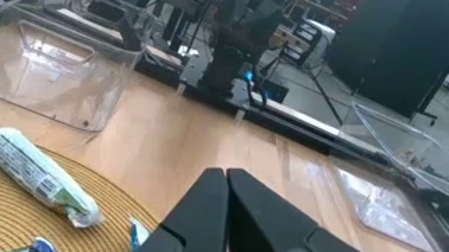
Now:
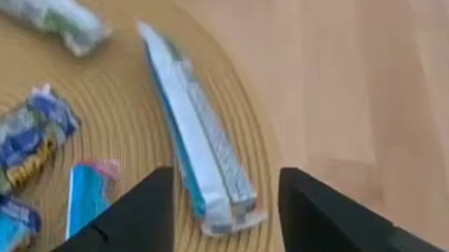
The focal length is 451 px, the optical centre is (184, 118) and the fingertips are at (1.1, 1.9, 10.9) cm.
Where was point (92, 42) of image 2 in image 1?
[89, 222]
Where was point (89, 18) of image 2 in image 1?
[92, 203]
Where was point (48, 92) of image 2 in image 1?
[49, 242]
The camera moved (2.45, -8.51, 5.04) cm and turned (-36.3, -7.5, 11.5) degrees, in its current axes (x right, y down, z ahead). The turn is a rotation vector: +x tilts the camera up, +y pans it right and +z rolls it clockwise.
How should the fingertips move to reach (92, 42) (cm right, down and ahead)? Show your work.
In image 1: (89, 222)
Lens distortion: small
Corrected for the turn = (89, 222) rotated by (36.3, 7.5, -11.5) degrees = (141, -62)
Disparity in y = -62 - 42 = -104 px
Pixels from centre = -62 - 118 = -180 px
Depth = (focal length * move down - pixels from centre * move ahead) / disparity = (451 * (-8.51) - (-180) * 5.04) / (-104) = (-3838.01 - (-907.2)) / (-104) = -2930.81 / (-104) = 28.2 cm
Right of the camera = (x - centre x) * depth / focal length = (92 - 184) * 28.2 / 451 = -5.8 cm
Down from the camera = (y - centre y) * depth / focal length = (42 - 118) * 28.2 / 451 = -4.8 cm
Offset = (right, down, depth) - fingertips = (-5.8, -4.8, 28.2) - (1.1, 1.9, 10.9) = (-6.9, -6.7, 17.3) cm
Between the fingers? no
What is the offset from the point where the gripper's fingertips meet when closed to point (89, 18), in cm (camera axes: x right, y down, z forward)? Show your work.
In image 1: (92, 203)
Lens distortion: small
Corrected for the turn = (92, 203) rotated by (36.3, 7.5, -11.5) degrees = (138, -83)
Disparity in y = -83 - 18 = -101 px
Pixels from centre = -83 - 118 = -201 px
Depth = (focal length * move down - pixels from centre * move ahead) / disparity = (451 * (-8.51) - (-201) * 5.04) / (-101) = (-3838.01 - (-1013.04)) / (-101) = -2824.97 / (-101) = 28.0 cm
Right of the camera = (x - centre x) * depth / focal length = (89 - 184) * 28.0 / 451 = -5.9 cm
Down from the camera = (y - centre y) * depth / focal length = (18 - 118) * 28.0 / 451 = -6.2 cm
Offset = (right, down, depth) - fingertips = (-5.9, -6.2, 28.0) - (1.1, 1.9, 10.9) = (-7.0, -8.1, 17.1) cm
Between the fingers? no
